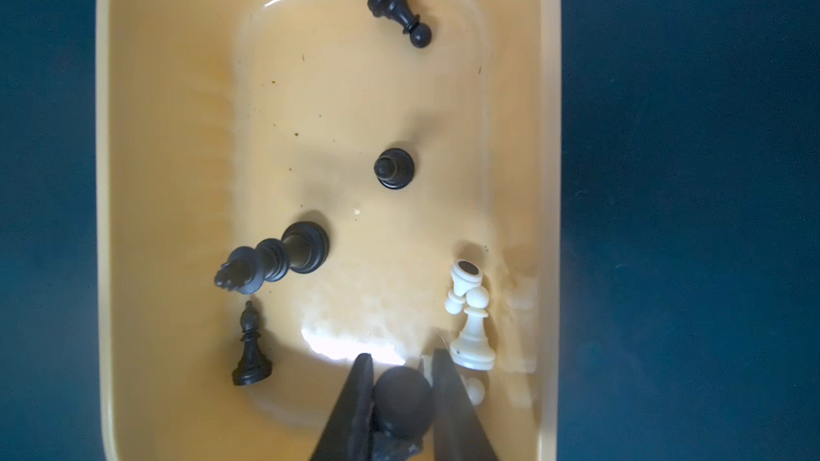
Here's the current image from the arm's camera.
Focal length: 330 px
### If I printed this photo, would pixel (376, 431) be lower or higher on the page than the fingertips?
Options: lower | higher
lower

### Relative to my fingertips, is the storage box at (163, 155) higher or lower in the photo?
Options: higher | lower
higher

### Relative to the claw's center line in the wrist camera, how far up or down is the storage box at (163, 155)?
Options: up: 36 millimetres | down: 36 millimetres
up: 36 millimetres

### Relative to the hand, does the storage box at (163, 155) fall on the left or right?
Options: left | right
left

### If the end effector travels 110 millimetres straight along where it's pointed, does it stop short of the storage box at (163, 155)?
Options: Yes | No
No

